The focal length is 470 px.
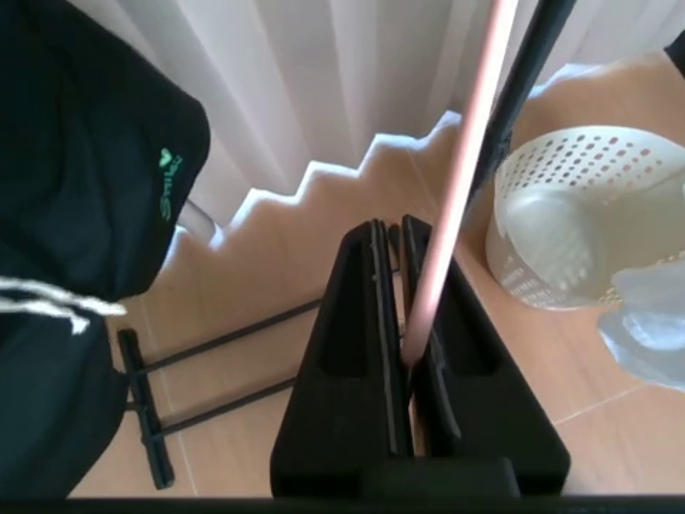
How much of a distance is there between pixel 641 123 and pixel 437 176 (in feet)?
1.995

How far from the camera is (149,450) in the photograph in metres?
1.139

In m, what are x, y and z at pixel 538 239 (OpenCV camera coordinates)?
(0.513, -0.048, 1.206)

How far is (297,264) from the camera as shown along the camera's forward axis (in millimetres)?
1263

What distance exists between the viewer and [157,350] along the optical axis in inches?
48.37

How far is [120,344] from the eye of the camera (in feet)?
3.967

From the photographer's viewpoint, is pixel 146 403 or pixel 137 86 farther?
pixel 146 403

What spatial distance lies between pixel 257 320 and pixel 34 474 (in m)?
0.756

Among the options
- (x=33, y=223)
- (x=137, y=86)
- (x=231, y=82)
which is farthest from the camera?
(x=231, y=82)

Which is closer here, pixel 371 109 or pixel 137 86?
pixel 137 86

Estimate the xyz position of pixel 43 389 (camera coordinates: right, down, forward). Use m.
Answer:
(-0.272, 0.120, 0.429)

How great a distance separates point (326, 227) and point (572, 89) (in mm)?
835

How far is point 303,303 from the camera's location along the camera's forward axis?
4.036ft

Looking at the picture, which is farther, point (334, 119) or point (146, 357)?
point (146, 357)

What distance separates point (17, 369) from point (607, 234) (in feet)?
3.996

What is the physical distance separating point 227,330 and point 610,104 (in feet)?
4.101

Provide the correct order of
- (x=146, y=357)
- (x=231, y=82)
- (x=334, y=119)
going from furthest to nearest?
(x=146, y=357) > (x=334, y=119) > (x=231, y=82)

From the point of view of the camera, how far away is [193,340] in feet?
4.030

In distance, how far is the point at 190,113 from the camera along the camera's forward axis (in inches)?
22.73

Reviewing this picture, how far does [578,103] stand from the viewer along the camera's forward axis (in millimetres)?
1333

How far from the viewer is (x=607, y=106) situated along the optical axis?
1323 mm

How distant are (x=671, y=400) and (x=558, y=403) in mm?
269

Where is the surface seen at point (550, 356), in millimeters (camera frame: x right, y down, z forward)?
(516, 246, 1144)
